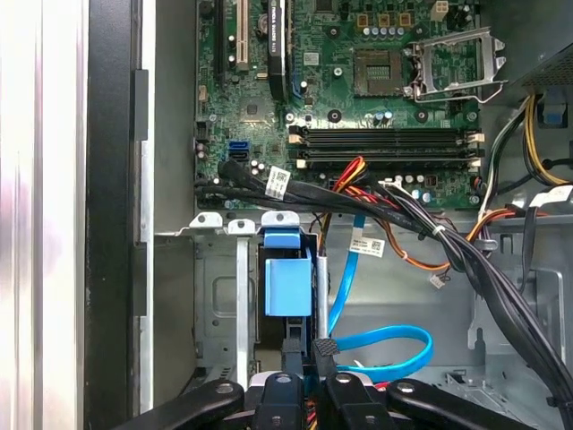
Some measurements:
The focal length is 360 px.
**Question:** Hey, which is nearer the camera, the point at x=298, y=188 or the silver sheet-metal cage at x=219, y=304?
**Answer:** point at x=298, y=188

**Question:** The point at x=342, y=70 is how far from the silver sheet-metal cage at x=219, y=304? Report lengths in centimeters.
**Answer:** 23.2

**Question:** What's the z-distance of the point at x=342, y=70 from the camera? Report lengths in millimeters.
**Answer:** 309

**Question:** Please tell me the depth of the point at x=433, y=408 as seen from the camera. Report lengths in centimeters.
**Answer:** 9.9

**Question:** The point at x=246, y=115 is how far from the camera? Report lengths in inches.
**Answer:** 12.1

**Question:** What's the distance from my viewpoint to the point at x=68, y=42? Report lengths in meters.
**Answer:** 0.333

